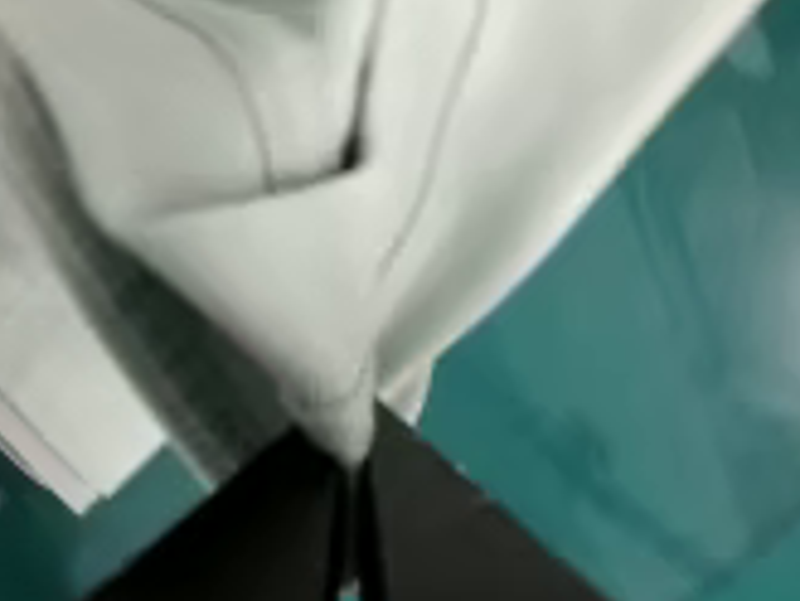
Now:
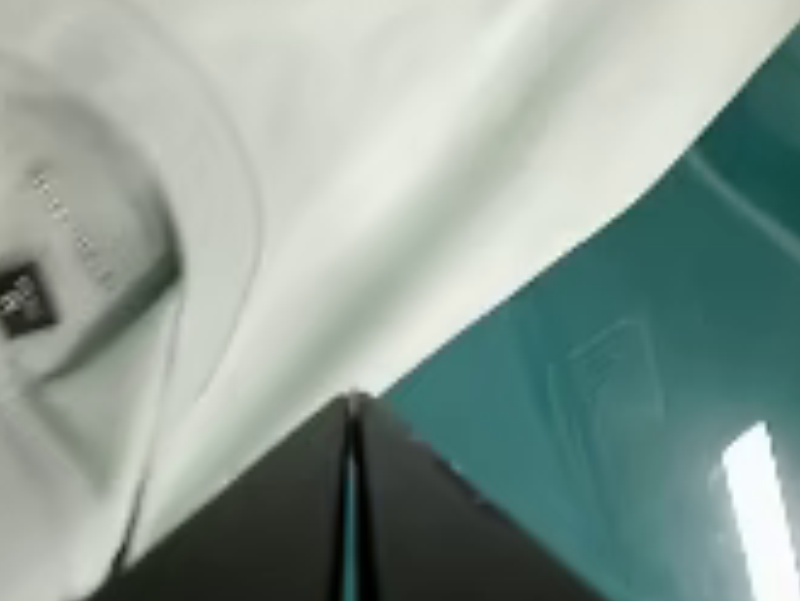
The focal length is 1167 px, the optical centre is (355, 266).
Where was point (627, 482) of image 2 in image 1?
[720, 286]
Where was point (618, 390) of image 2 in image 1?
[707, 188]
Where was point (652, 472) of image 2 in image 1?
[746, 274]
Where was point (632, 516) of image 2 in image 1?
[726, 321]
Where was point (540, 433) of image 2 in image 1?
[624, 240]
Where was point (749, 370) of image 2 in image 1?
out of view
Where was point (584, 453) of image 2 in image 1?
[672, 258]
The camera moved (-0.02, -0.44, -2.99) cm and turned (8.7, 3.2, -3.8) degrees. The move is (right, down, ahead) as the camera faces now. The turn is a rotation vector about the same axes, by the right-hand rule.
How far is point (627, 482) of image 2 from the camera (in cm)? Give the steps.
Match in image 1: (720, 286)
Lens distortion: small
With the camera's turn undone = (720, 286) rotated by (-8.7, -3.2, 3.8) degrees = (647, 485)
Shift in x = 647 - 627 = 20 px
Pixels from centre = 647 - 355 = 292 px
Depth = (focal length * move right - pixels from centre * move ahead) / shift = (1167 * (-0.02) - 292 * (-2.99)) / 20 = (-23.34 - (-873.08)) / 20 = 849.74 / 20 = 42.5 cm
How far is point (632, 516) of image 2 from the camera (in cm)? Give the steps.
Match in image 1: (726, 321)
Lens distortion: small
With the camera's turn undone = (726, 321) rotated by (-8.7, -3.2, 3.8) degrees = (652, 522)
Shift in x = 652 - 632 = 20 px
Pixels from centre = 652 - 355 = 297 px
Depth = (focal length * move right - pixels from centre * move ahead) / shift = (1167 * (-0.02) - 297 * (-2.99)) / 20 = (-23.34 - (-888.03)) / 20 = 864.69 / 20 = 43.2 cm
